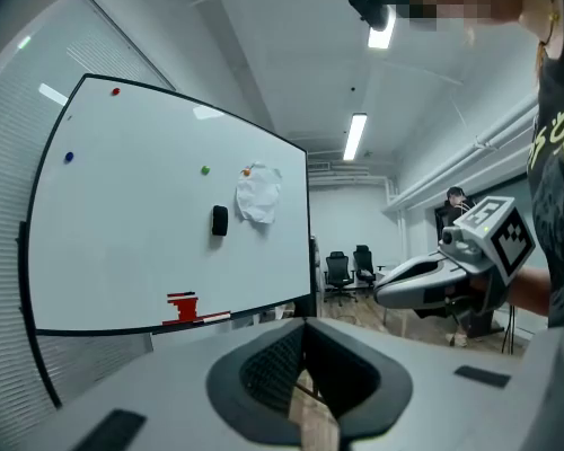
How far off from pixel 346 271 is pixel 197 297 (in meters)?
2.96

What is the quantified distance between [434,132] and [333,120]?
6.009 ft

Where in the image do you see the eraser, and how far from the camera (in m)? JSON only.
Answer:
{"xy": [219, 220], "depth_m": 0.592}

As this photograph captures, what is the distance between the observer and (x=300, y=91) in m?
2.34

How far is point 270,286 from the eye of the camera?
0.70 m

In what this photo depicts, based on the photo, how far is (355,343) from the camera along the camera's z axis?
65 millimetres

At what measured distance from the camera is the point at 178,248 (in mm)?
522

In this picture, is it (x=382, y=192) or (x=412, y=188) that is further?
(x=382, y=192)

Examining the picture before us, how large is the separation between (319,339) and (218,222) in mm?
568

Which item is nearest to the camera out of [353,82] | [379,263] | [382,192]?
[353,82]

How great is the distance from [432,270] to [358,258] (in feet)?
11.01

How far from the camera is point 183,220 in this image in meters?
0.55

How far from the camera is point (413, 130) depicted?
2550 millimetres

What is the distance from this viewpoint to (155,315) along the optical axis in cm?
43.2

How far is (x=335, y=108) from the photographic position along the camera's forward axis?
2.57 meters

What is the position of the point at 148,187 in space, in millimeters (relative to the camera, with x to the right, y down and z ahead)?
(-439, -127, 490)

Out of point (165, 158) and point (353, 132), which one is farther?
point (353, 132)

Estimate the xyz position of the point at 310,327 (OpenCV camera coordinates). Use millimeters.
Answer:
(16, 61, 90)
